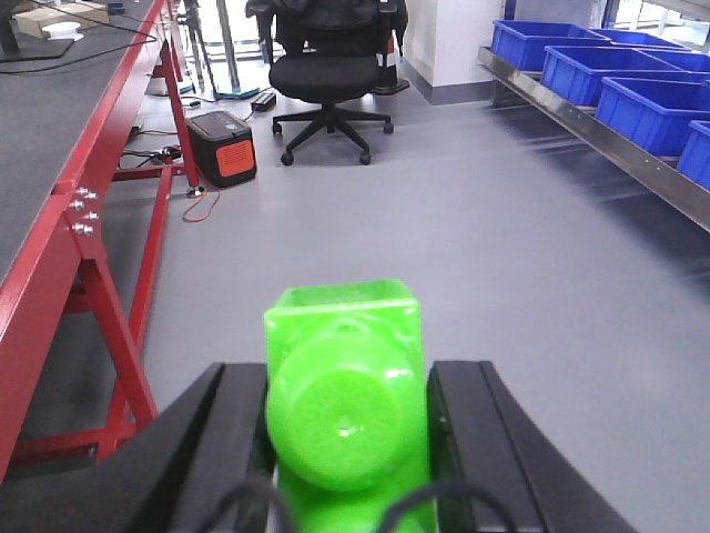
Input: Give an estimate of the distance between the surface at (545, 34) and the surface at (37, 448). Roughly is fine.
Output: about 273 centimetres
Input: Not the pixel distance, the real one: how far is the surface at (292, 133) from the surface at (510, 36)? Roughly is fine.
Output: about 116 centimetres
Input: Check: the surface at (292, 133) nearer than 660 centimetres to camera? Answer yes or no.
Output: yes
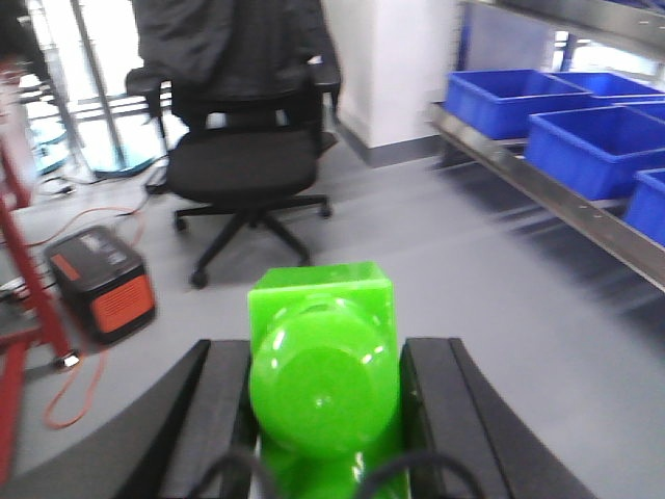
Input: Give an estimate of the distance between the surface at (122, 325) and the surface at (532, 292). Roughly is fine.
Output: about 131 centimetres
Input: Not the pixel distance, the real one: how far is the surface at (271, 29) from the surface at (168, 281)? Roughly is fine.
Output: about 93 centimetres
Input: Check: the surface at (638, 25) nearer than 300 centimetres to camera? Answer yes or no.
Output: yes
